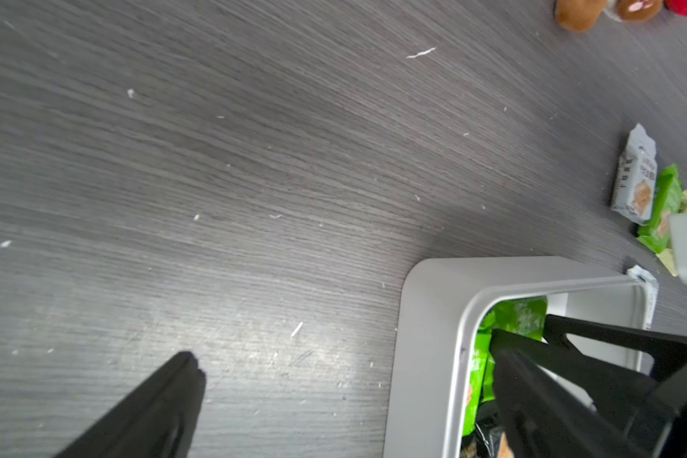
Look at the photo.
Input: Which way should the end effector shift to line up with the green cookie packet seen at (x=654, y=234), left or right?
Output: right
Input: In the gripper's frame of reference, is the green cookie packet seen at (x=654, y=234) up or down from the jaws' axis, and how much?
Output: down: 9.2 cm
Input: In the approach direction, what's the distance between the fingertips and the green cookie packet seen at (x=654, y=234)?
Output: 20.8 cm
